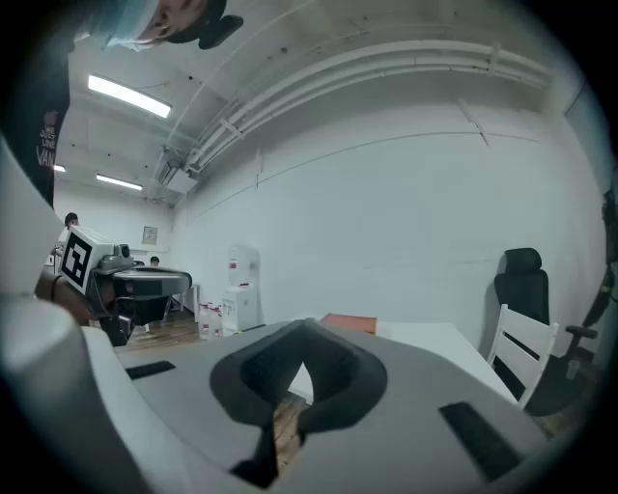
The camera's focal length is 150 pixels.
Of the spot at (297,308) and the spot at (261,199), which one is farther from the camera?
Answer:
The spot at (261,199).
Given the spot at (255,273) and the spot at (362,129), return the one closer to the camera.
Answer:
The spot at (362,129).
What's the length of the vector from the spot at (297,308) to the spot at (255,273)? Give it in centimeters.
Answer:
62 cm.
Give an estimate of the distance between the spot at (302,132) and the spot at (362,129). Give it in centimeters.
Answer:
71 cm.
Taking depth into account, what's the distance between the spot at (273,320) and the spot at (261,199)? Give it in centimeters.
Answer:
136 cm.
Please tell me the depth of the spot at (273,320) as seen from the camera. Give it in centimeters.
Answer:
138 cm.
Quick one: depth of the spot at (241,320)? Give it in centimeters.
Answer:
128 cm.
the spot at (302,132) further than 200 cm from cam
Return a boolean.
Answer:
False
